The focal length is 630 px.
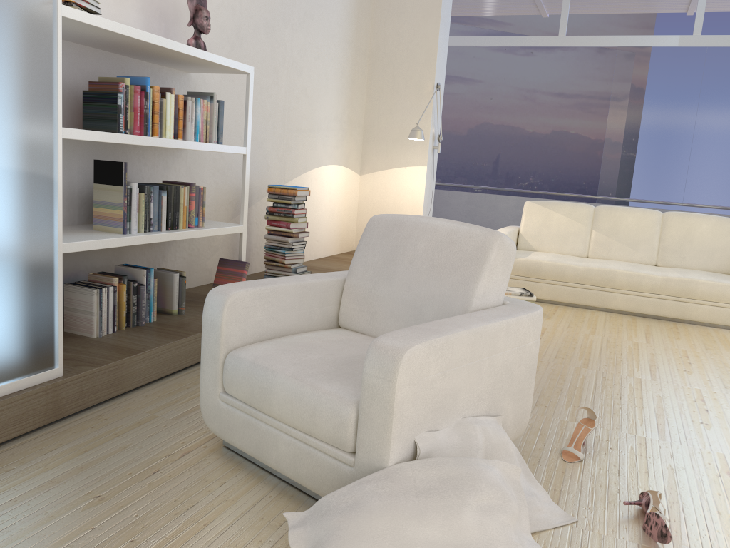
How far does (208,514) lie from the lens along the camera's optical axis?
1.84m

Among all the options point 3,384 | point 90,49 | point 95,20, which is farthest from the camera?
point 90,49

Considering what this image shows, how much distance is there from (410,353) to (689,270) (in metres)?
4.43

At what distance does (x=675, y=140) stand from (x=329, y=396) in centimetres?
730

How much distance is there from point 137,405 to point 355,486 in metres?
1.29

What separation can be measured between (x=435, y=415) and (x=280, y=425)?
1.67ft

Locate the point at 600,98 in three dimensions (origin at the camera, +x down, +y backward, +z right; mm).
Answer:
(-3878, -14009, 5221)

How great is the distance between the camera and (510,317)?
2106mm

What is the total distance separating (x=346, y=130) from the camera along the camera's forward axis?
6076 mm

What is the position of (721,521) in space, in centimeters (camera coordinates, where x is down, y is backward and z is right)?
(79, -203, 114)

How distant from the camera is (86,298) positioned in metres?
2.90

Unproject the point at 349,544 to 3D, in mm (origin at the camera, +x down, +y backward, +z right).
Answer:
(653, -1525, -37)

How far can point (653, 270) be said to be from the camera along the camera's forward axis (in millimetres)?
5231

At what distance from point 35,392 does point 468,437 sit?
1529mm

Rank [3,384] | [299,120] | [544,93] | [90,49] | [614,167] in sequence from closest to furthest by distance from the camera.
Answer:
[3,384] < [90,49] < [299,120] < [614,167] < [544,93]

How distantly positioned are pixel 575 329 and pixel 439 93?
2.93 m

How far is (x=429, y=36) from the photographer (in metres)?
6.09

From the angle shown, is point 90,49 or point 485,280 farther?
point 90,49

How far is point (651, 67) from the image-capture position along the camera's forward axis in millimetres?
7712

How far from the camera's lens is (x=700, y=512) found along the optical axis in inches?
81.7

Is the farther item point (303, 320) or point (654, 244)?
point (654, 244)

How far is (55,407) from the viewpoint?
7.71 feet

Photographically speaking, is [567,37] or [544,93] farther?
[544,93]
